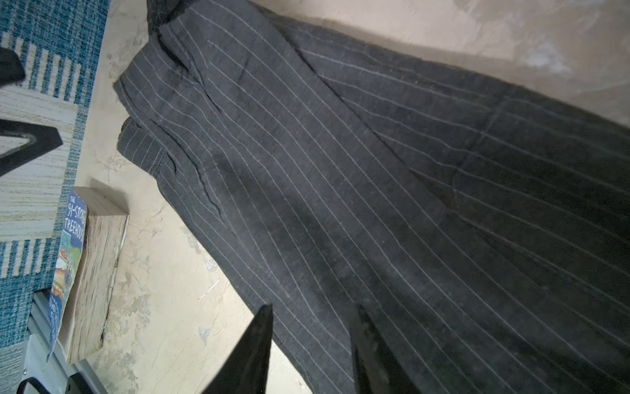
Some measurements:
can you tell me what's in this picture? a dark pinstriped piece of clothing or cloth is spread out on a pale mottled surface, with a thick book and a blue and white patterned fabric off to the left and black gripper fingers at the bottom.
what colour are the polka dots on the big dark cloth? it doesn't have polka dots, it has thin pale stripes.
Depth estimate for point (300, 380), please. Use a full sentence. Point (300, 380) is at a depth of 7.2 inches.
